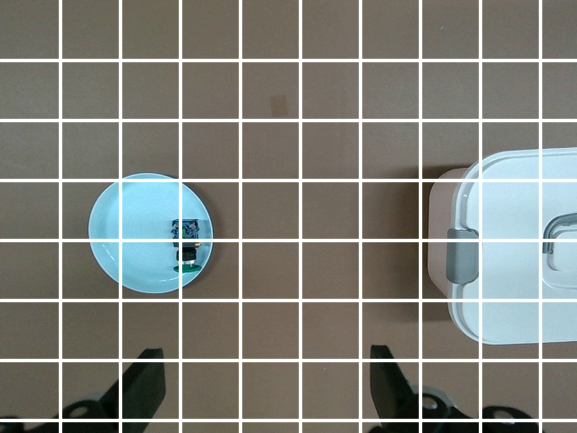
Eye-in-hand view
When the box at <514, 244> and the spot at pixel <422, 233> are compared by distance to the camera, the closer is the box at <514, 244>.
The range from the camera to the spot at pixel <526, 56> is 20.3in.
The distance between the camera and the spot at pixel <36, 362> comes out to 22.3in.
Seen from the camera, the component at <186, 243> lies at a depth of 20.2in.
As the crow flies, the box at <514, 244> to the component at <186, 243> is 16.8in.
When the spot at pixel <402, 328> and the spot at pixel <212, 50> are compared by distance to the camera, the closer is the spot at pixel <212, 50>.
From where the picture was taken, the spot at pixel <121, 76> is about 19.7in away.
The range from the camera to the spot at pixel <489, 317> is 16.3in.
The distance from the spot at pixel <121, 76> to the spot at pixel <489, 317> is 23.1in.
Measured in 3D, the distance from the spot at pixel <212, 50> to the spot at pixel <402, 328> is 20.6in.
